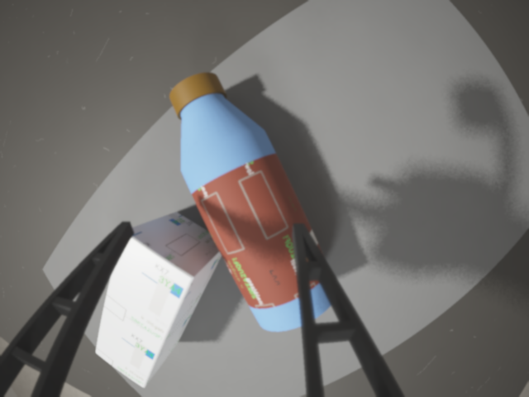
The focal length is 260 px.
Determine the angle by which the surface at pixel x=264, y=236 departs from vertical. 76°.
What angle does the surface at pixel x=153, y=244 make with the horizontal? 90°.
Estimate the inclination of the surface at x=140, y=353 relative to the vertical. 90°.
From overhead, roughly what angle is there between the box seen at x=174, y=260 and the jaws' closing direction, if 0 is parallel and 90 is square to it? 62°.
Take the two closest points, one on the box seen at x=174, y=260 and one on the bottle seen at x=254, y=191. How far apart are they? 0.005 m.
